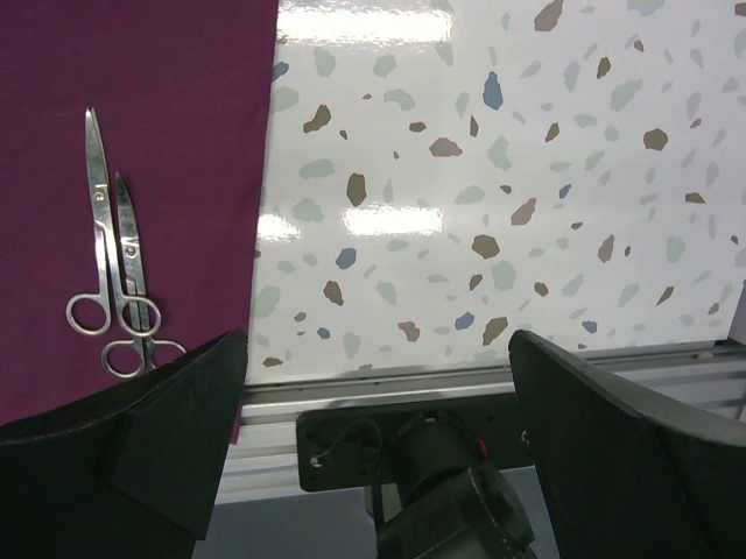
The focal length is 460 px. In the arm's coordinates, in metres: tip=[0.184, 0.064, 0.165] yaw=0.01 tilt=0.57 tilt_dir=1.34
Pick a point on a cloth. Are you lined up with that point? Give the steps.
Cloth: pixel (175, 75)
Where the gripper would land: (342, 237)
Gap right in the picture ≈ -0.090 m
Gap up in the picture ≈ 0.095 m
Picture right, in the arm's axes = (cos(yaw), sin(yaw)) = (cos(0.01), sin(0.01)) = (1.000, 0.010)
Picture up, in the arm's axes = (-sin(yaw), cos(yaw)) = (-0.010, 1.000)
Move = gap right · picture right + gap up · picture up = -0.090 · (1.000, 0.010) + 0.095 · (-0.010, 1.000) = (-0.091, 0.094) m
New position = tip + move = (0.184, 0.064) + (-0.091, 0.094) = (0.093, 0.158) m
Distance to move = √((-0.091)² + 0.094²) = 0.131 m
Lined up (within 0.02 m)? 0.131 ≥ 0.02, so no
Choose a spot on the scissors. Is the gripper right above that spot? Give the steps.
Scissors: pixel (138, 305)
Where the gripper would land: (342, 237)
Gap right in the picture ≈ -0.131 m
Gap up in the picture ≈ -0.039 m
Picture right, in the arm's axes = (cos(yaw), sin(yaw)) = (cos(0.01), sin(0.01)) = (1.000, 0.010)
Picture up, in the arm's axes = (-sin(yaw), cos(yaw)) = (-0.010, 1.000)
Move = gap right · picture right + gap up · picture up = -0.131 · (1.000, 0.010) + (-0.039) · (-0.010, 1.000) = (-0.131, -0.040) m
New position = tip + move = (0.184, 0.064) + (-0.131, -0.040) = (0.053, 0.024) m
Distance to move = √((-0.131)² + (-0.040)²) = 0.137 m
Lined up (within 0.02 m)? 0.137 ≥ 0.02, so no
